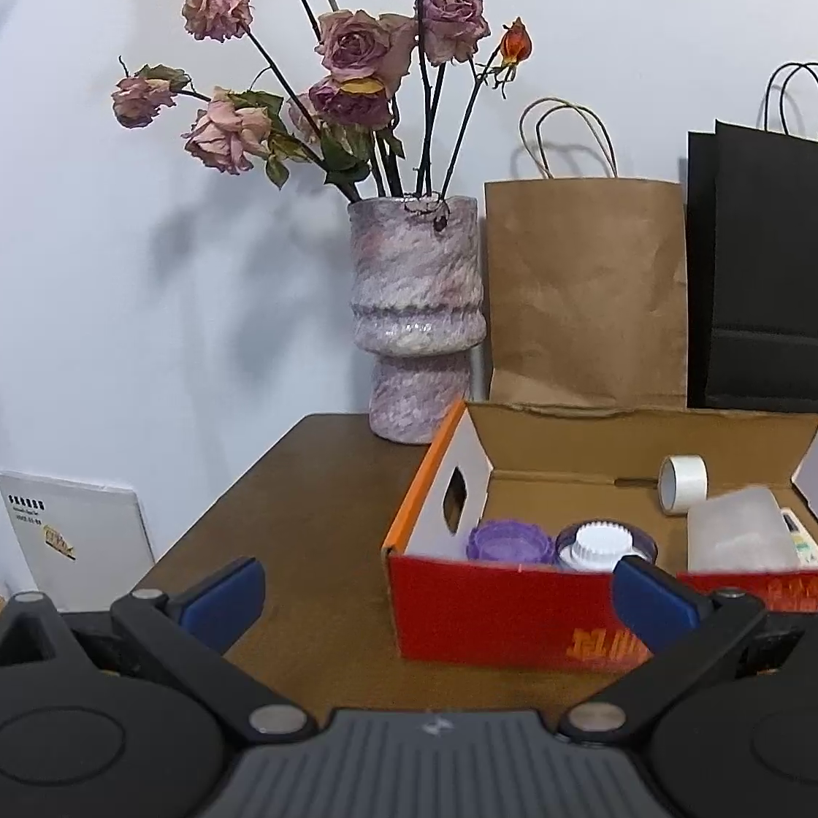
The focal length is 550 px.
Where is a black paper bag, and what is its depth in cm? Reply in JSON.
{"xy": [801, 233], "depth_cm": 41.6}
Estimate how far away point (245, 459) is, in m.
0.730
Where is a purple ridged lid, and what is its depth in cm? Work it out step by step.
Location: (497, 540)
Edges: (469, 538), (552, 545)
Apparent size = √((552 − 469)² + (545 − 538)²) = 83 px
Real size ≈ 5.4 cm
Distance = focal length × real size / apparent size = 550 × 5.4 / 83 = 35.8 cm
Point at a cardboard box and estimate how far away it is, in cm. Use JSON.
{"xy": [553, 470], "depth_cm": 46.1}
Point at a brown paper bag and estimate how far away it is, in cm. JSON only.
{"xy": [586, 260], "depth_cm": 50.9}
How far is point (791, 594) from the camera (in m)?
0.213
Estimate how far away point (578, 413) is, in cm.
43.8
